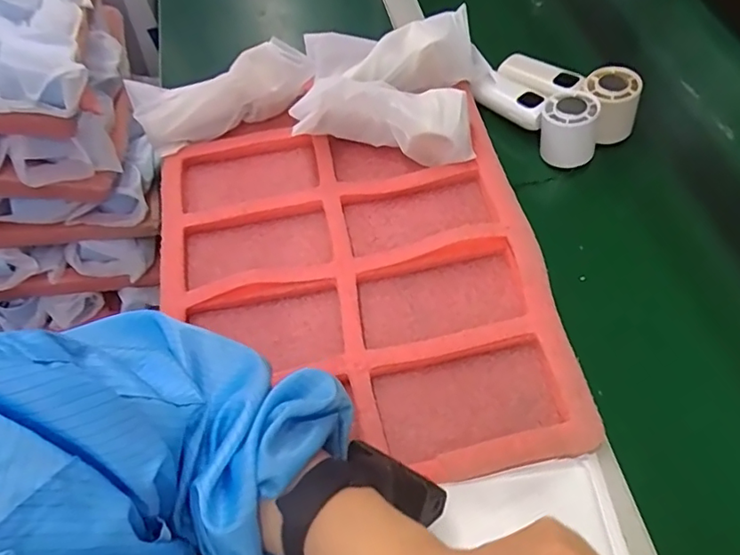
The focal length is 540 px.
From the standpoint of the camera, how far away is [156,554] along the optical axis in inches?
10.44

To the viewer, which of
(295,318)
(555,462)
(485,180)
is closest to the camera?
(555,462)

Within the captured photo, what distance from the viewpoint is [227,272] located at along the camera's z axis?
0.490 metres

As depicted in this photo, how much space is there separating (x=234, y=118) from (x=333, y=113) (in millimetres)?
114

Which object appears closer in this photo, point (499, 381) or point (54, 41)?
point (499, 381)

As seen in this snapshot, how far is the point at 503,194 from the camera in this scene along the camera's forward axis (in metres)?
0.512

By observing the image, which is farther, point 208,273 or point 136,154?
point 136,154

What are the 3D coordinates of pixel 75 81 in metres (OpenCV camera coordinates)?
(-0.267, -0.178, 0.501)

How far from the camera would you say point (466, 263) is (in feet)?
1.613

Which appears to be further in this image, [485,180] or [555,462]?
[485,180]

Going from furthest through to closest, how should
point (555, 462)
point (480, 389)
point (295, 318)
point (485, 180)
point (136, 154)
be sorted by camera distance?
point (136, 154), point (485, 180), point (295, 318), point (480, 389), point (555, 462)

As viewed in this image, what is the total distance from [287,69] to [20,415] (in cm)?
45.2

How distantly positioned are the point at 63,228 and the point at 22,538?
1.688ft

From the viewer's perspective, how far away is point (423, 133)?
1.690ft

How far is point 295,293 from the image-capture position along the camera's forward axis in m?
0.491

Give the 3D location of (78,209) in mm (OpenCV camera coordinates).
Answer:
(-325, -76, 618)

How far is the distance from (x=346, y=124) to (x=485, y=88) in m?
0.162

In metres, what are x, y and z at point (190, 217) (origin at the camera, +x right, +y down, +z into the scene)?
(-0.173, -0.058, 0.532)

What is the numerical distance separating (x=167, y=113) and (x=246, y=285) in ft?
0.715

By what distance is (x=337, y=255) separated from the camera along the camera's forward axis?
1.652 feet

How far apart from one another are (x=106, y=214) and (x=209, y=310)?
0.819 feet

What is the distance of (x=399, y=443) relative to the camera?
41.7 centimetres

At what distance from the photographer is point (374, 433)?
0.413 metres
